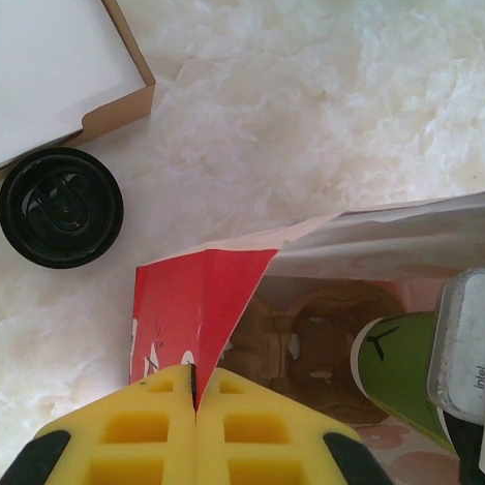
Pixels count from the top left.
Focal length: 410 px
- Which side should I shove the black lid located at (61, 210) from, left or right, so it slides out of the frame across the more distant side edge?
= left
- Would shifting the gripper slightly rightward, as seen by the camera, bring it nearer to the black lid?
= no
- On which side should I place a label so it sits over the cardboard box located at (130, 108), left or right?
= left
